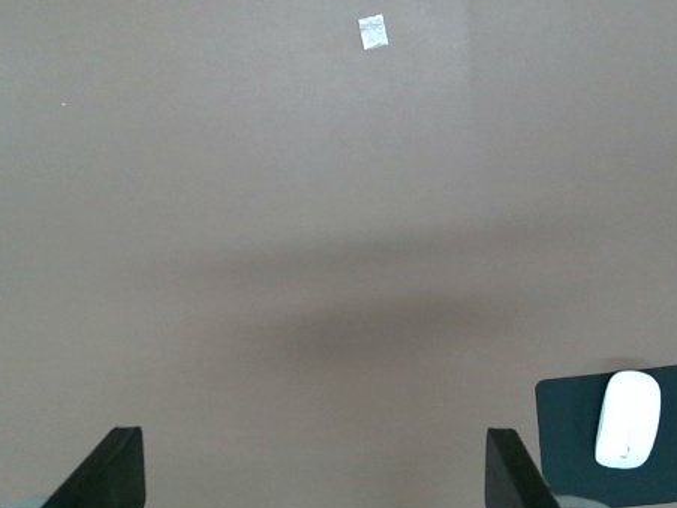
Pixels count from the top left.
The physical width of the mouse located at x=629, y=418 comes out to 6.2 centimetres.
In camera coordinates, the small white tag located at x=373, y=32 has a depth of 56.8 centimetres.
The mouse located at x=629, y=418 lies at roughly 62.0 centimetres from the camera.
